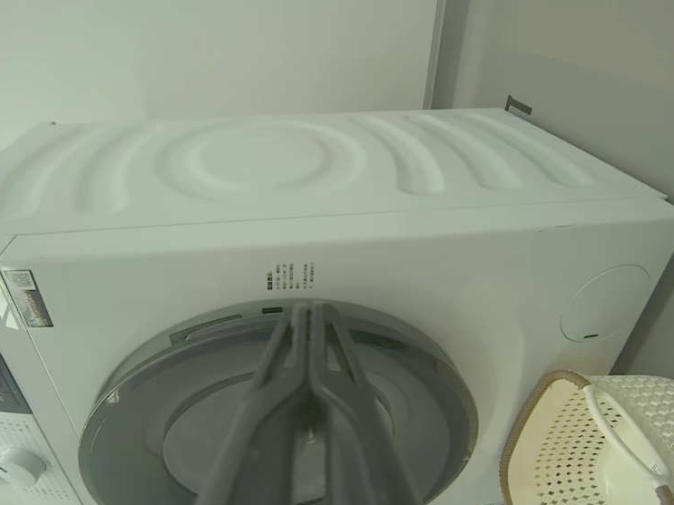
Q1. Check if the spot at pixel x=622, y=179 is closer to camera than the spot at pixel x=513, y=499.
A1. yep

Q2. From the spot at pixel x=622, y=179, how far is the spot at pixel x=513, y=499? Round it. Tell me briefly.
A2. About 44 centimeters apart.

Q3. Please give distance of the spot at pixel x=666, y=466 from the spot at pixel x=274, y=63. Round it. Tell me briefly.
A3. 87 centimeters

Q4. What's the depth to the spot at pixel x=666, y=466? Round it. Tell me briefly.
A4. 39 centimeters, roughly.

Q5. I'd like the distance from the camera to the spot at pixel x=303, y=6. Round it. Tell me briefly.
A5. About 86 centimeters.

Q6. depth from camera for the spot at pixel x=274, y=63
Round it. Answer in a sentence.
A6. I'd estimate 90 centimeters.

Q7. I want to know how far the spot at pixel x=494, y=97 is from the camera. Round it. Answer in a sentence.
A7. The spot at pixel x=494, y=97 sits about 89 centimeters away.

